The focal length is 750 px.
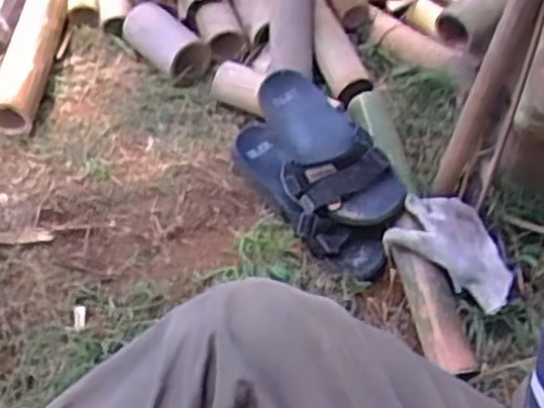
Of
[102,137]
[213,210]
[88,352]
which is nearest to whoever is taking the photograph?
[88,352]

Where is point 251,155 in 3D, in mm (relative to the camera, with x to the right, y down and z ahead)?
(-28, -69, 1063)

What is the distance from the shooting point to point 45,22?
4.249 feet

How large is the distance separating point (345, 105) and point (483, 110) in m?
0.256

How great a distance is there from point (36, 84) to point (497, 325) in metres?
0.766

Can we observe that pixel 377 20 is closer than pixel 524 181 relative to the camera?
No

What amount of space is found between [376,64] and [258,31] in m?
0.196

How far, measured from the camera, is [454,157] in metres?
0.940

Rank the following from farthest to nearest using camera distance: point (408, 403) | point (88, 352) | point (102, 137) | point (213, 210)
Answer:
point (102, 137) → point (213, 210) → point (88, 352) → point (408, 403)

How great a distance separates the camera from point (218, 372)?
1.952ft

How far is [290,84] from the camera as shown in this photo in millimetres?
1091

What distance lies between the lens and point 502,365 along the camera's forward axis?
896 mm

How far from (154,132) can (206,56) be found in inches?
6.15

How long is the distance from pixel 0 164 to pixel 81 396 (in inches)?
21.90

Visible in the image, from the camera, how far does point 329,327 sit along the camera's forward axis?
609 millimetres

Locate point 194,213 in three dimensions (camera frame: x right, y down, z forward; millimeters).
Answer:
(-106, 13, 1030)

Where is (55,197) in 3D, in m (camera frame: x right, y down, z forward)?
(-0.305, -0.009, 1.065)

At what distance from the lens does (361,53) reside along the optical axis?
3.901ft

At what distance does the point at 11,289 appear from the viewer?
977 millimetres

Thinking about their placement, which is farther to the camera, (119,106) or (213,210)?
(119,106)

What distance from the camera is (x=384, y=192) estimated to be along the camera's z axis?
3.218 feet

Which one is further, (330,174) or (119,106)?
(119,106)

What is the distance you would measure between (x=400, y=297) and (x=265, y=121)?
320 mm
